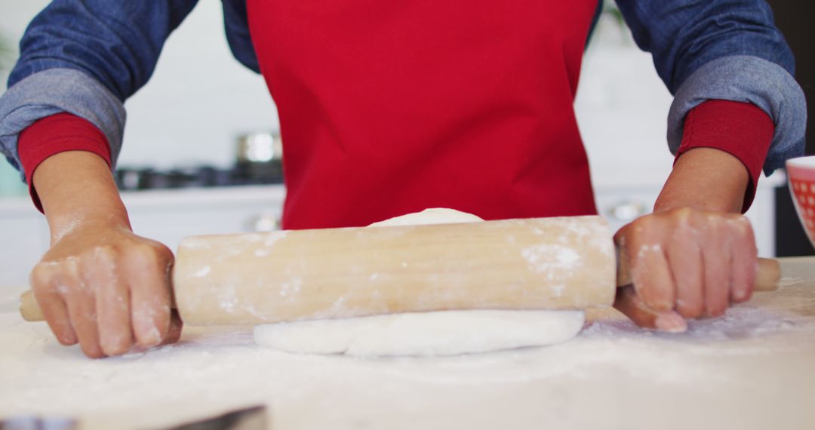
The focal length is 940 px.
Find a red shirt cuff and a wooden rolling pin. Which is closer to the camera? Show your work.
Red shirt cuff: pixel (731, 135), depth ≈ 63.5 cm
Wooden rolling pin: pixel (397, 274), depth ≈ 51.5 cm
Compare the depths: 51.5 < 63.5
Closer to the camera: wooden rolling pin
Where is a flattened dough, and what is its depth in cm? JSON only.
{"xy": [423, 324], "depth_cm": 51.7}
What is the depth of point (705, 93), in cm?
66.0
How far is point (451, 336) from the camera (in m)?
0.513
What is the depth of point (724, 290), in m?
0.517
